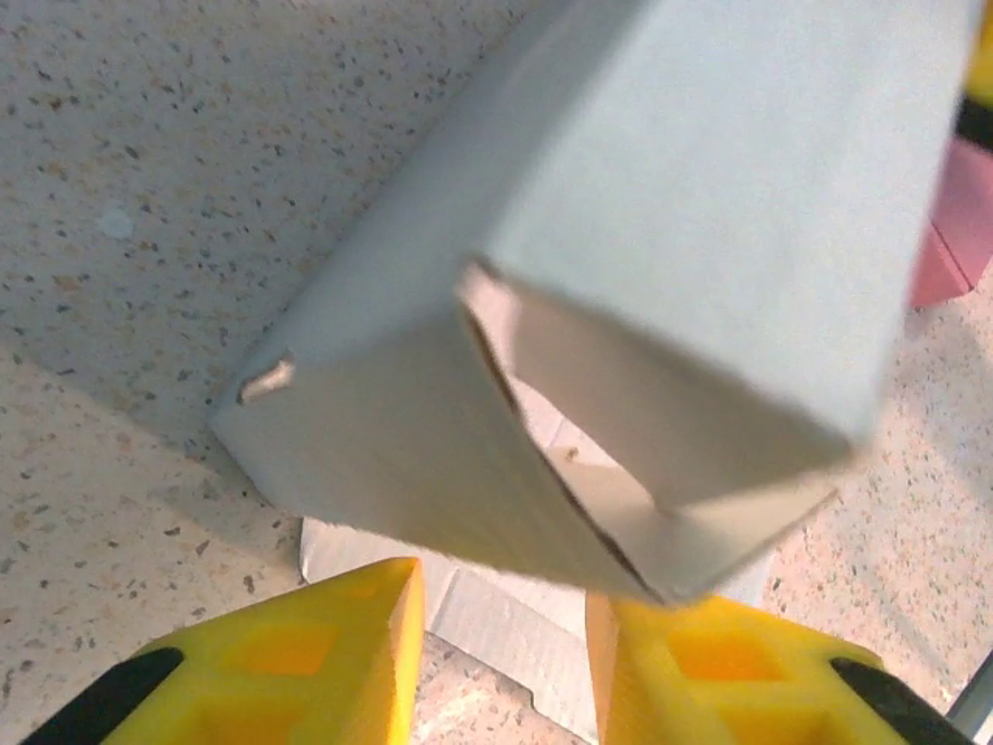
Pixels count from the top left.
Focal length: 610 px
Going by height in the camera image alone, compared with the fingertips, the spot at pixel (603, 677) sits lower.
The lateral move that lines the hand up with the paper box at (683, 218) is 15 millimeters right.
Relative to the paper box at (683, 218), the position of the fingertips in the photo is lower.
